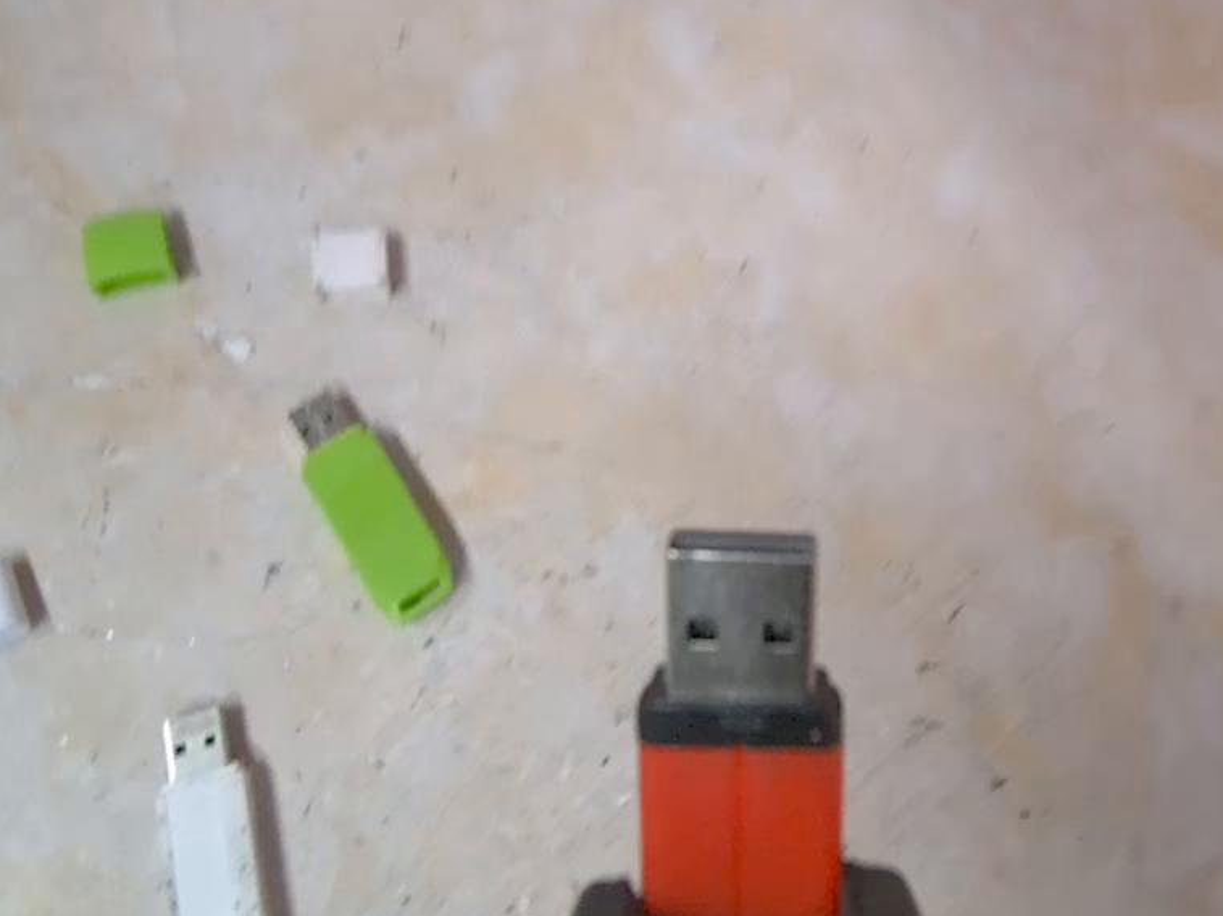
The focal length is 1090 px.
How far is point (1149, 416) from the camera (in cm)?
30.9
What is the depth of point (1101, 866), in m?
0.266
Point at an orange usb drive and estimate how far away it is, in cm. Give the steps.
Pixel: (738, 711)
Opposite edges: (643, 841), (842, 837)
Span in pixels = √((842 - 643)² + (841 - 837)²) = 199 px
Actual span ≈ 1.6 cm
Depth = focal length · actual span / span in pixels = 1090 · 1.6 / 199 = 8.8 cm
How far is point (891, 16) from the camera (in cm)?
33.8
